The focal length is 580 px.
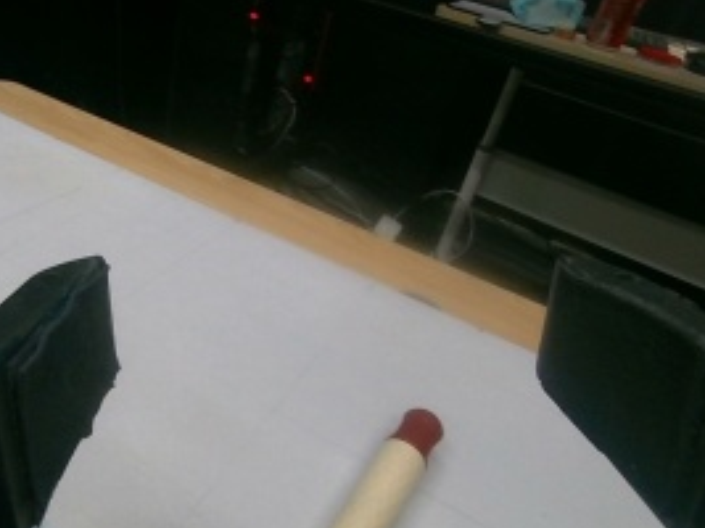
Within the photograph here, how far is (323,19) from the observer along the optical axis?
1.939 m

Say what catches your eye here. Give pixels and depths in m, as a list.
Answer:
- brush handle (370,502): 0.248 m

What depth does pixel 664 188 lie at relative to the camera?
1.560 m

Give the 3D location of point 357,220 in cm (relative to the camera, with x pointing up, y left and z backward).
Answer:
(14.4, -1.1, -192.9)

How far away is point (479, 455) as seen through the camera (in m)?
0.315

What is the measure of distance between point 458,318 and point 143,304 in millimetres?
214

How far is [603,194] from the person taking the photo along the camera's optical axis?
1.611 meters

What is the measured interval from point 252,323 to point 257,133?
1.669 metres

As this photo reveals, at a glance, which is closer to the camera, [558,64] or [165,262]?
[165,262]

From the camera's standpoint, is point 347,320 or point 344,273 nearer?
point 347,320

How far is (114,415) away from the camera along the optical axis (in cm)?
27.0

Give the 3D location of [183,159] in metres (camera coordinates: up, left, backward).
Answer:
(0.103, 0.168, -0.554)

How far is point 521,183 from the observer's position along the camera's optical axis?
1.686m

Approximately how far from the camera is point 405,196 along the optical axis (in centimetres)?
194.2

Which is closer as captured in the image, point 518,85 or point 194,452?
point 194,452

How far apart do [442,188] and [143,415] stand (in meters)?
1.633

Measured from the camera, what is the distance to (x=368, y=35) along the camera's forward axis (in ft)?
6.082

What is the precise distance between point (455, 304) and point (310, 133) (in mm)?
1751
